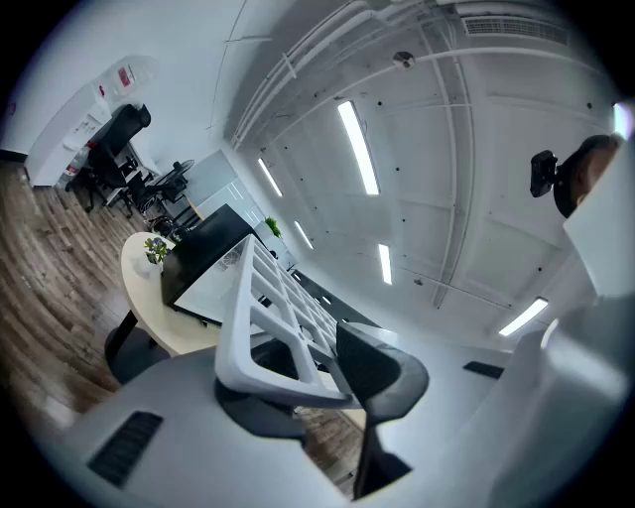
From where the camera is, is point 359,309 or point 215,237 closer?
point 215,237

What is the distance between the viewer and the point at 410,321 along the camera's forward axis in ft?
10.928

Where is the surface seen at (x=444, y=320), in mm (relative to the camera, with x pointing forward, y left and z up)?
(2913, -3183, -1719)

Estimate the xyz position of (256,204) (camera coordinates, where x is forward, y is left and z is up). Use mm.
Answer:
(4904, 2161, 1702)

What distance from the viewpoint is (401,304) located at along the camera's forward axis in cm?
373.8

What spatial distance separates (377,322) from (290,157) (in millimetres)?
5314

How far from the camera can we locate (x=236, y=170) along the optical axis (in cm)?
409.9

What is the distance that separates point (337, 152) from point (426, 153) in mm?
1767

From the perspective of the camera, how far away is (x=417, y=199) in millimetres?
2283

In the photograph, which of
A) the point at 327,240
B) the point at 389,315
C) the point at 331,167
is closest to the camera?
the point at 331,167

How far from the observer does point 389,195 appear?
2.680 meters

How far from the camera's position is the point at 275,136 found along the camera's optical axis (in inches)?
135.93

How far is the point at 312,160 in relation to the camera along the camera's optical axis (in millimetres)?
3481

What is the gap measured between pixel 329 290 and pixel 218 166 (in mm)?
5421

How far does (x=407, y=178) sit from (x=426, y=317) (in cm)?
339.0

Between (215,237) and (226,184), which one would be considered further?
(226,184)

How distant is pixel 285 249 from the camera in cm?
596.7

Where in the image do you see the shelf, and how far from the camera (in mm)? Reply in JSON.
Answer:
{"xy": [260, 321], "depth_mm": 65}
